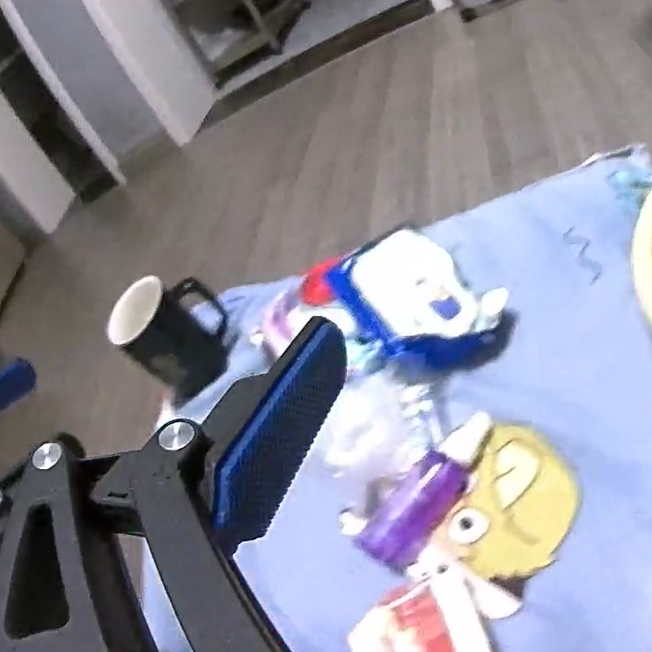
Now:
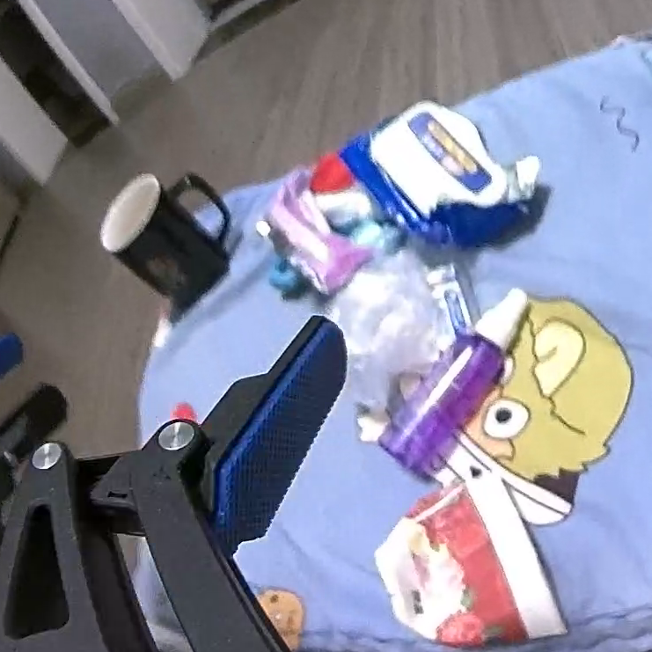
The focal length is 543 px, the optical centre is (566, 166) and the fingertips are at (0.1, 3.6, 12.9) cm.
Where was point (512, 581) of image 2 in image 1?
out of view
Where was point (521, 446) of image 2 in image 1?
[481, 550]
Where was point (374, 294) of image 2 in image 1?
[353, 415]
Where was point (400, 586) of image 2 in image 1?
out of view
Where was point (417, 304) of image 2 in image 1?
[391, 425]
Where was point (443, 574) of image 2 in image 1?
[409, 651]
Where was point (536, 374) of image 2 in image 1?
[496, 488]
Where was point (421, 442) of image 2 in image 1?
[394, 541]
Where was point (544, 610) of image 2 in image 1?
out of view
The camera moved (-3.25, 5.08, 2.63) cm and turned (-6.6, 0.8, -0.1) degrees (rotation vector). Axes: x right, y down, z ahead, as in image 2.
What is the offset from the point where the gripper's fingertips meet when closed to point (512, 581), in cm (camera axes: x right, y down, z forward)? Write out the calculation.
Match in image 1: out of view, so can't triangulate
Depth by eye ≈ 19.9 cm
Right of the camera ≈ -2.5 cm
Down from the camera ≈ 19.5 cm
From the fingertips = (right, down, depth) − fingertips = (-2.5, 19.5, 19.9) − (0.1, 3.6, 12.9) = (-2.6, 15.9, 7.0) cm
Between the fingers? no
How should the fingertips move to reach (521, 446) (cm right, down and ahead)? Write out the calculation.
Match in image 1: (481, 550)
Lens distortion: too large to triangulate
Depth by eye ≈ 26.8 cm
Right of the camera ≈ -2.5 cm
Down from the camera ≈ 15.3 cm
From the fingertips = (right, down, depth) − fingertips = (-2.5, 15.3, 26.8) − (0.1, 3.6, 12.9) = (-2.6, 11.7, 13.9) cm
Between the fingers? no
